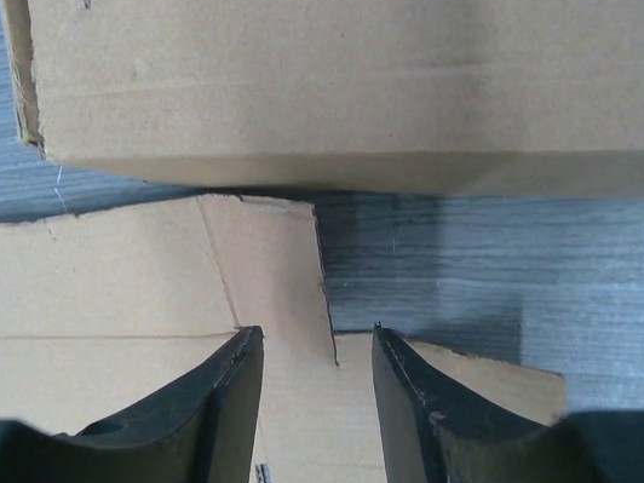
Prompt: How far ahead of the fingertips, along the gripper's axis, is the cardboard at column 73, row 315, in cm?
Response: 4.8 centimeters from the fingertips.

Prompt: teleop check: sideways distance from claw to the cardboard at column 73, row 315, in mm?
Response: Around 115 millimeters left.

